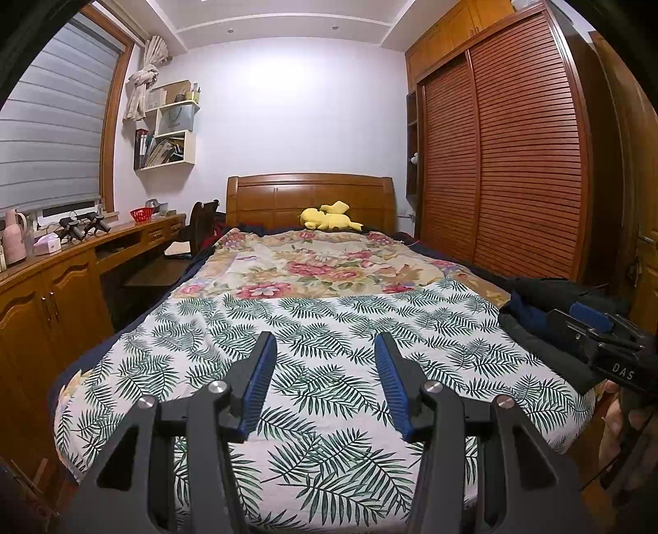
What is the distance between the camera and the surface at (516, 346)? 20.5in.
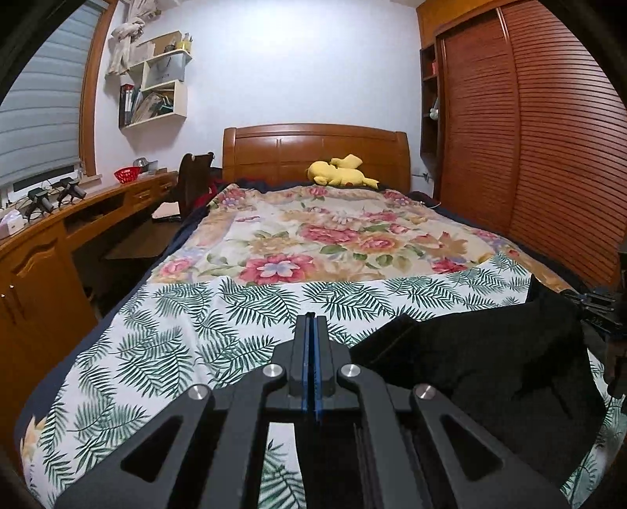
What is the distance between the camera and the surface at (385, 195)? 60.9in.
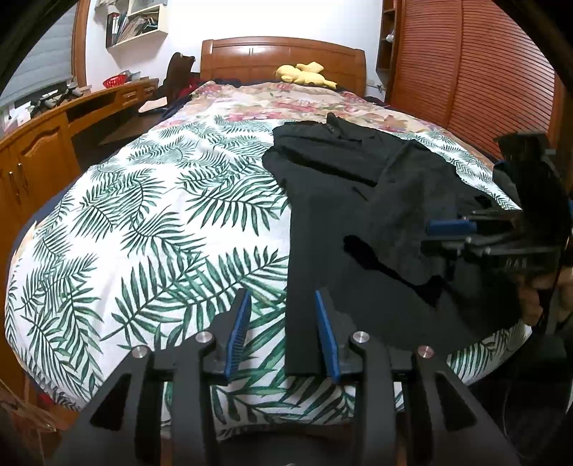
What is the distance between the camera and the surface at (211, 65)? 54.0in.
